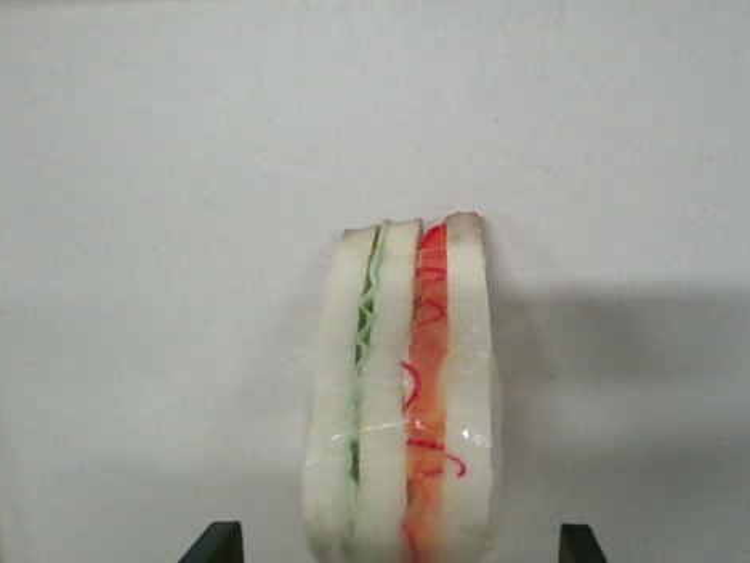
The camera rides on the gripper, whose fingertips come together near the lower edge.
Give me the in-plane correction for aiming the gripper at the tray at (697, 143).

Move 0.091m to the right and 0.108m up.

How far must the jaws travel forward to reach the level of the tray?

0.052m ahead.

